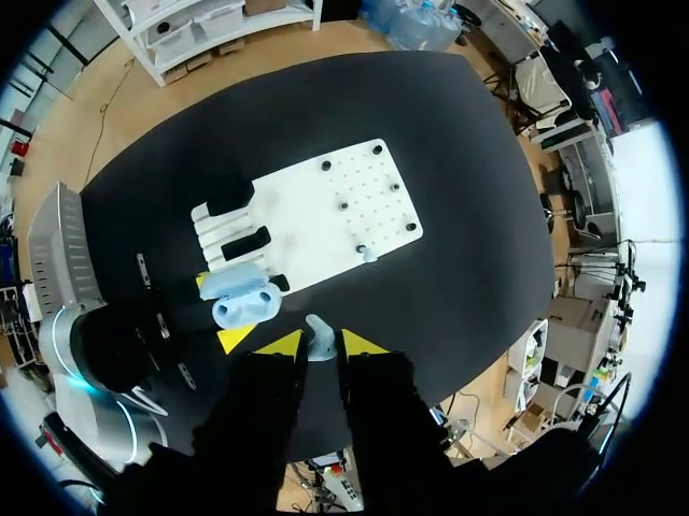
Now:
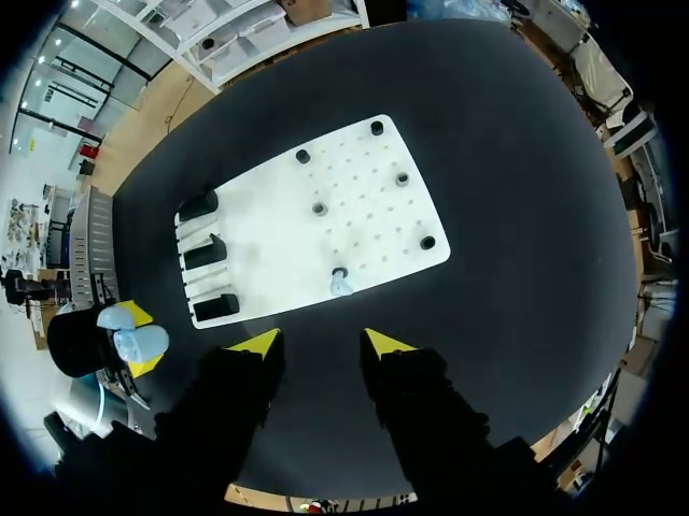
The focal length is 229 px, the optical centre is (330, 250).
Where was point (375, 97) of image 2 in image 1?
[368, 121]
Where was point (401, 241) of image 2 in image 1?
[394, 226]
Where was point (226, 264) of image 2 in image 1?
[262, 252]
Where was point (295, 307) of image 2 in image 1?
[326, 278]
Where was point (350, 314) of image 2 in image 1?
[363, 279]
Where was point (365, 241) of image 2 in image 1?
[373, 227]
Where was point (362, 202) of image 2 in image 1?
[369, 201]
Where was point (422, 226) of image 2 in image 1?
[406, 216]
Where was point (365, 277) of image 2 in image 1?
[375, 250]
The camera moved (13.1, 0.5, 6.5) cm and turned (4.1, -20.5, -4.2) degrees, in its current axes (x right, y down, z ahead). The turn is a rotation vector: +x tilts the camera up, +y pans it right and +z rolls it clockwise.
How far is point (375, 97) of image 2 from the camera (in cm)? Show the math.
Match in image 1: (368, 121)
Lens distortion: too large to triangulate
Depth by eye ~ 21.1 cm
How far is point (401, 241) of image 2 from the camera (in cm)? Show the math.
Match in image 1: (394, 226)
Lens distortion: small
Corrected for the turn = (394, 226) rotated by (-4.1, 20.5, 4.2) degrees = (498, 249)
Shift in x = 498 - 401 = 97 px
Pixels from centre = 498 - 330 = 168 px
Depth = (focal length * move right - pixels from centre * move ahead) / shift = (229 * 13.1 - 168 * 6.5) / 97 = (2999.9 - 1092) / 97 = 1907.9 / 97 = 19.7 cm
